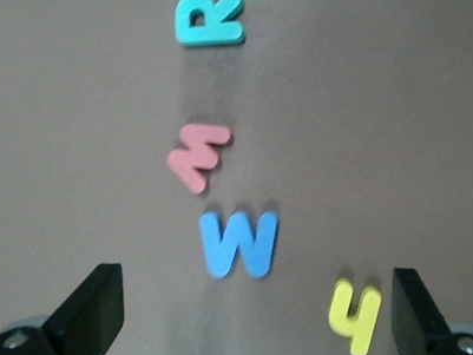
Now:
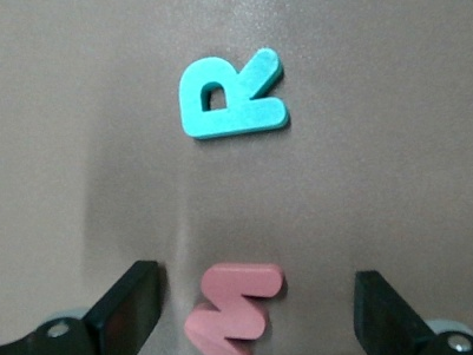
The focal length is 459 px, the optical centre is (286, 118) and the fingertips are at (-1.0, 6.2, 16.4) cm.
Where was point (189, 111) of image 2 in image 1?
[180, 26]
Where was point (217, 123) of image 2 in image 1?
[198, 34]
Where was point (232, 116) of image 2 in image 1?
[208, 31]
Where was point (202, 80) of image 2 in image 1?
[190, 7]
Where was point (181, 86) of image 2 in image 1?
[176, 10]
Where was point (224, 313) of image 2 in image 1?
[192, 153]
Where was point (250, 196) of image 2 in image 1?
[216, 84]
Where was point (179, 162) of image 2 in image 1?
[172, 58]
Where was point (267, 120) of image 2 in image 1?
[229, 36]
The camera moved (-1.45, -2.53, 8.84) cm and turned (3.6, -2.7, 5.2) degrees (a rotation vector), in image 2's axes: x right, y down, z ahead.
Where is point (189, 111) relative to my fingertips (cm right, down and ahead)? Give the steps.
In image 1: (180, 26)
Lens distortion: small
Without the rotation = (180, 26) rotated by (-3.6, 2.7, -5.2) degrees = (197, 65)
Parallax in y = 65 - 111 = -46 px
Pixels from centre = 65 - 118 = -53 px
Depth = (focal length * move down - pixels from centre * move ahead) / parallax = (459 * (-2.53) - (-53) * 8.84) / (-46) = (-1161.27 - (-468.52)) / (-46) = -692.75 / (-46) = 15.1 cm
Right of the camera = (x - centre x) * depth / focal length = (189 - 286) * 15.1 / 459 = -3.2 cm
Down from the camera = (y - centre y) * depth / focal length = (111 - 118) * 15.1 / 459 = -0.2 cm
From the fingertips = (right, down, depth) - fingertips = (-3.2, -0.2, 15.1) - (-1.0, 6.2, 16.4) = (-2.2, -6.4, -1.3) cm
If I closed now, would that point be between the fingertips? no
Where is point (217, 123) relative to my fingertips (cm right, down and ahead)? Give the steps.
In image 1: (198, 34)
Lens distortion: small
Without the rotation = (198, 34) rotated by (-3.6, 2.7, -5.2) degrees = (215, 71)
Parallax in y = 71 - 123 = -52 px
Pixels from centre = 71 - 118 = -47 px
Depth = (focal length * move down - pixels from centre * move ahead) / parallax = (459 * (-2.53) - (-47) * 8.84) / (-52) = (-1161.27 - (-415.48)) / (-52) = -745.79 / (-52) = 14.3 cm
Right of the camera = (x - centre x) * depth / focal length = (217 - 286) * 14.3 / 459 = -2.1 cm
Down from the camera = (y - centre y) * depth / focal length = (123 - 118) * 14.3 / 459 = 0.2 cm
From the fingertips = (right, down, depth) - fingertips = (-2.1, 0.2, 14.3) - (-1.0, 6.2, 16.4) = (-1.1, -6.0, -2.1) cm
If I closed now, would that point be between the fingertips? no
